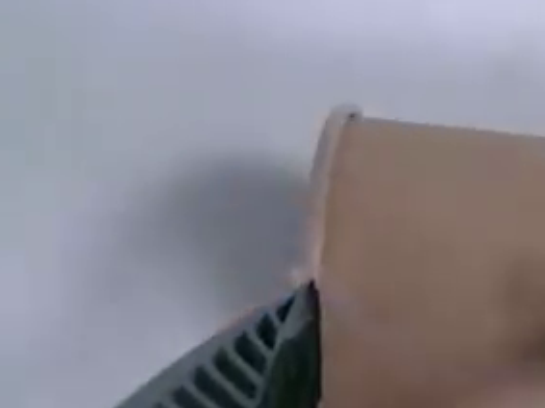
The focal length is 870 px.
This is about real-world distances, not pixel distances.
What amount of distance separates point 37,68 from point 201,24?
0.122 ft

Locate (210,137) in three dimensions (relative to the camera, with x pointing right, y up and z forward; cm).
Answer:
(-1.3, 1.4, 18.8)

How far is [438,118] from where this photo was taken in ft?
0.603

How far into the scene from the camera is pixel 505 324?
0.431 feet

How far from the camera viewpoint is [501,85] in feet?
0.599

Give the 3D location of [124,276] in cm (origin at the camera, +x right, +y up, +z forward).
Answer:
(-3.1, -1.5, 18.7)

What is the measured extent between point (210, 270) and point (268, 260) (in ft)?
0.040

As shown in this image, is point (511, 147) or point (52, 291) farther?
point (52, 291)

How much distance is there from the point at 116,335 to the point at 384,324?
0.076 m

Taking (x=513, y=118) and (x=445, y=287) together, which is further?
(x=513, y=118)

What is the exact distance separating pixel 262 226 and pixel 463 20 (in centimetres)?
6.2

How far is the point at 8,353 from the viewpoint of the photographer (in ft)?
0.620

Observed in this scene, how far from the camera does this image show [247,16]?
0.619 feet

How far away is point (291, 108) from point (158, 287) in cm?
4.7

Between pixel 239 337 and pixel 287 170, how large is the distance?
0.072 meters

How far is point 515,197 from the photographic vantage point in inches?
5.37

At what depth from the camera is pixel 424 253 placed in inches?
5.21

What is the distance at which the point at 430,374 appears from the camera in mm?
132

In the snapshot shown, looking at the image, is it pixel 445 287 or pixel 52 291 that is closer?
pixel 445 287

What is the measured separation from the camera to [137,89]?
19.1cm

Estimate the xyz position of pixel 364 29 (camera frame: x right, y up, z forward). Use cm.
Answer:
(2.0, 3.8, 18.5)
